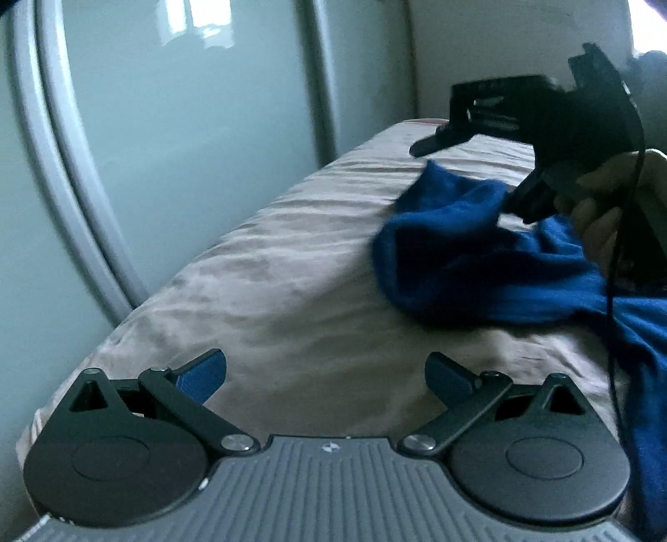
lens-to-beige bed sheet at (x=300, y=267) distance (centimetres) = 26.0
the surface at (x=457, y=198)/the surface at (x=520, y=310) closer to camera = surface at (x=520, y=310)
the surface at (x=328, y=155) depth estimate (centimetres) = 97.8
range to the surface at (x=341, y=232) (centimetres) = 29.8
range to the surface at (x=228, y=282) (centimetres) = 25.5
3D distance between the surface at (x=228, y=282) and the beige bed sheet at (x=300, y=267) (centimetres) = 6.4
